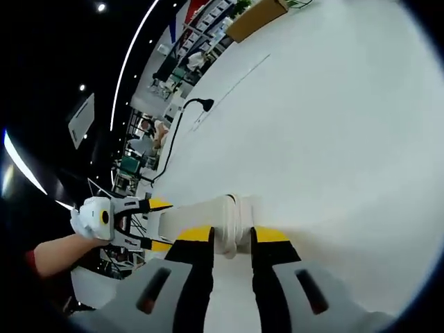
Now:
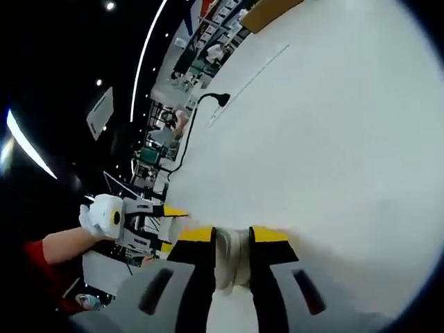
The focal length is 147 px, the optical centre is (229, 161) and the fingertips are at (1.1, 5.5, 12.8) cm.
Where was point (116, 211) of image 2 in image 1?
[104, 210]
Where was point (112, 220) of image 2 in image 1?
[102, 219]
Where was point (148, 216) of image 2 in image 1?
[135, 213]
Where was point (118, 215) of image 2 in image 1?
[106, 214]
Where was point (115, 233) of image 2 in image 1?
[106, 233]
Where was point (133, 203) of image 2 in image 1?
[120, 202]
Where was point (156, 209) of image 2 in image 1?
[142, 204]
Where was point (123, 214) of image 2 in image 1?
[112, 214]
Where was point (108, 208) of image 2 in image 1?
[96, 208]
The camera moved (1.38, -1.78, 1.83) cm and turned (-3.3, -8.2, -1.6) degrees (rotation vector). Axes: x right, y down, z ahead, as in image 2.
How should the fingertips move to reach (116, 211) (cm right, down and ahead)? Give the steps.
Match in image 1: (104, 210)
Lens distortion: too large to triangulate
Depth by eye ≈ 17.7 cm
Right of the camera ≈ -18.6 cm
Down from the camera ≈ 8.1 cm
Offset = (right, down, depth) − fingertips = (-18.6, 8.1, 17.7) − (1.1, 5.5, 12.8) = (-19.7, 2.6, 4.9) cm
Between the fingers? no
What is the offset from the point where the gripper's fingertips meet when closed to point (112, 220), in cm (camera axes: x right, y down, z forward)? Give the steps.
Match in image 1: (102, 219)
Lens distortion: too large to triangulate
Depth by eye ≈ 16.1 cm
Right of the camera ≈ -18.3 cm
Down from the camera ≈ 9.3 cm
Offset = (right, down, depth) − fingertips = (-18.3, 9.3, 16.1) − (1.1, 5.5, 12.8) = (-19.4, 3.8, 3.3) cm
Between the fingers? no
